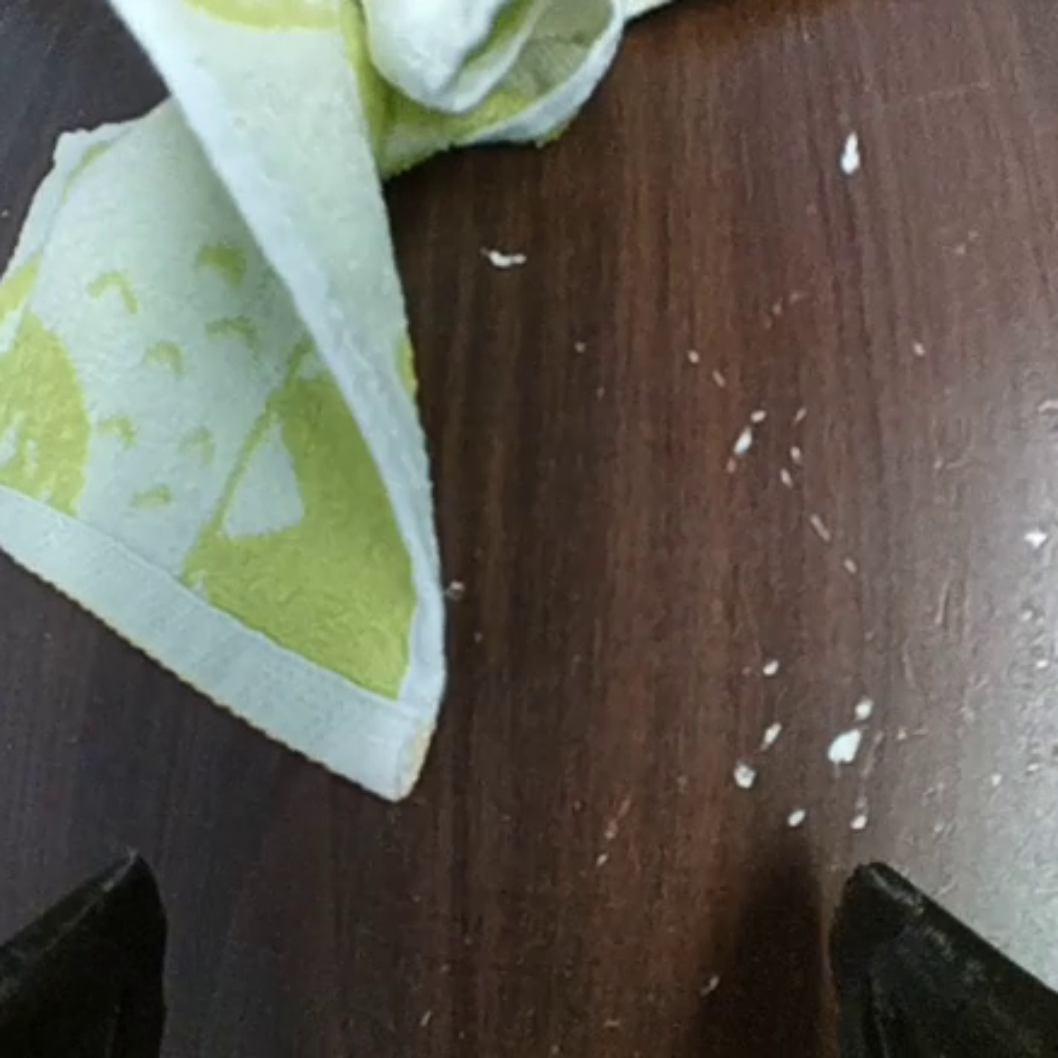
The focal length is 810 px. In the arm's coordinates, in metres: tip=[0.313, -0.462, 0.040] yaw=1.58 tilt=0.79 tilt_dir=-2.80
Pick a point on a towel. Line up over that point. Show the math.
Towel: at (175, 423)
Where the gripper would land: (545, 895)
Offset right in the picture ≈ -0.069 m
Offset up in the picture ≈ 0.082 m
Picture right, in the arm's axes = (cos(yaw), sin(yaw)) = (cos(1.58), sin(1.58)) = (-0.009, 1.000)
Picture up, in the arm's axes = (-sin(yaw), cos(yaw)) = (-1.000, -0.009)
Move = offset right × picture right + offset up × picture up = -0.069 × (-0.009, 1.000) + 0.082 × (-1.000, -0.009) = (-0.081, -0.070) m
New position = tip + move = (0.313, -0.462) + (-0.081, -0.070) = (0.232, -0.532) m
Length of the move = √((-0.081)² + (-0.070)²) = 0.107 m
Lined up before moving (within 0.02 m)? 0.107 ≥ 0.02, so no
